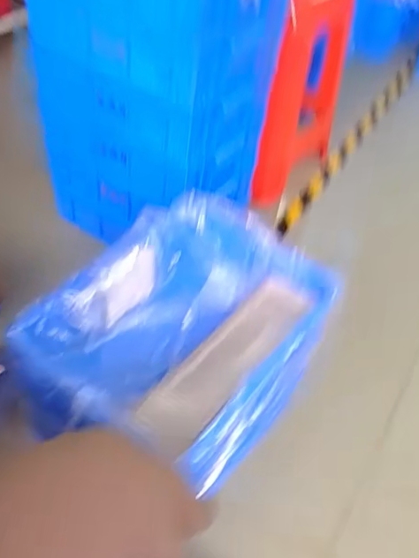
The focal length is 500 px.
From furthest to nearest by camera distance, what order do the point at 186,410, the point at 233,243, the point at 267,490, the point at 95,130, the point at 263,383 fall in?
the point at 95,130 → the point at 267,490 → the point at 233,243 → the point at 186,410 → the point at 263,383

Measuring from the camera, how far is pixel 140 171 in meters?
1.103

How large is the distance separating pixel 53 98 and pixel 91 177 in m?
0.175

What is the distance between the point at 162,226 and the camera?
2.680ft

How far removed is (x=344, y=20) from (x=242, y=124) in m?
0.445

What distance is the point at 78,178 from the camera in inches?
46.62

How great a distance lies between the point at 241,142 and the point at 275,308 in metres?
0.482

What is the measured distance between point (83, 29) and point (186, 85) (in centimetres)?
19.9

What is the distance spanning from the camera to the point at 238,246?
2.750 feet

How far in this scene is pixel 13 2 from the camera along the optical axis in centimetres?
207.2

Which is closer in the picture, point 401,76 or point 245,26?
point 245,26

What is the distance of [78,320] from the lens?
68.1 centimetres

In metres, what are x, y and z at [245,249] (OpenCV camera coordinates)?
(0.056, -0.044, 0.831)

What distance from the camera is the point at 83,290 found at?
0.697 m

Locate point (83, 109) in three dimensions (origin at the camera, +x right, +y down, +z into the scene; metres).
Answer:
(-0.259, -0.340, 1.054)

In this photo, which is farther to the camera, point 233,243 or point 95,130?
point 95,130

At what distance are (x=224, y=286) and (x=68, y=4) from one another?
541mm

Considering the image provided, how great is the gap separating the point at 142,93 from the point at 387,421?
0.805 meters

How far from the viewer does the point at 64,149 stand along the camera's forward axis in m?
1.155

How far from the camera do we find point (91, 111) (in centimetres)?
104.6

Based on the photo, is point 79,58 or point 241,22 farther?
point 79,58

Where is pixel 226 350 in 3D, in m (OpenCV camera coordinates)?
(0.024, 0.108, 0.728)

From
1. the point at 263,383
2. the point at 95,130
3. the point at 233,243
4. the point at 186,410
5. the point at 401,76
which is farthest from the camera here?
the point at 401,76
